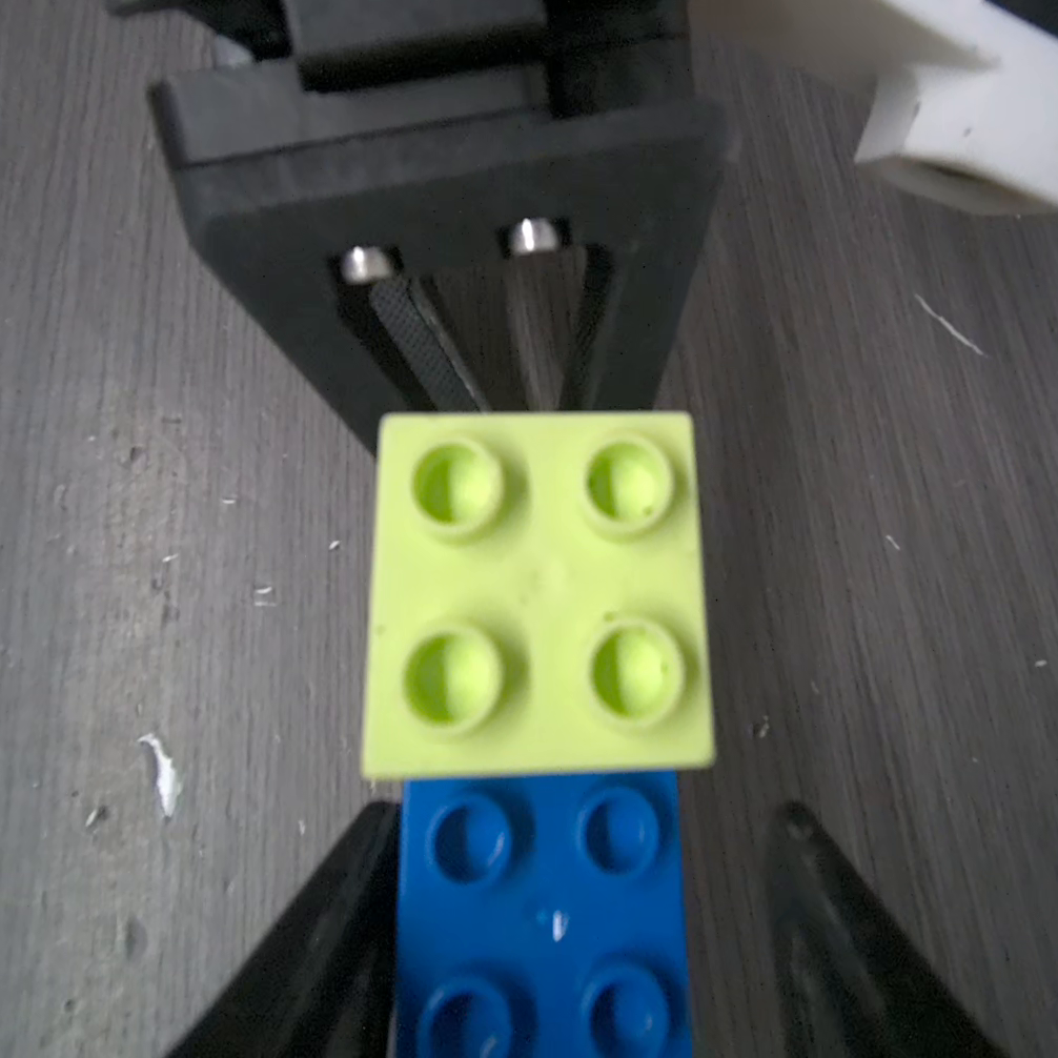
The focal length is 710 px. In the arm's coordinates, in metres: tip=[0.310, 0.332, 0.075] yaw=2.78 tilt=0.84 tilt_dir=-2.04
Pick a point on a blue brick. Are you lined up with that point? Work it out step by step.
Blue brick: pixel (543, 922)
Where the gripper would land if it went straight down: (607, 836)
Gap right in the picture ≈ -0.009 m
Gap up in the picture ≈ -0.004 m
Picture right, in the arm's axes = (cos(yaw), sin(yaw)) = (cos(2.78), sin(2.78)) = (-0.935, 0.354)
Picture up, in the arm's axes = (-sin(yaw), cos(yaw)) = (-0.354, -0.935)
Move = gap right × picture right + gap up × picture up = -0.009 × (-0.935, 0.354) + (-0.004) × (-0.354, -0.935) = (0.010, 0.001) m
New position = tip + move = (0.310, 0.332) + (0.010, 0.001) = (0.320, 0.333) m
Distance to move = √(0.010² + 0.001²) = 0.010 m
Lined up (within 0.02 m)? 0.010 < 0.02, so yes
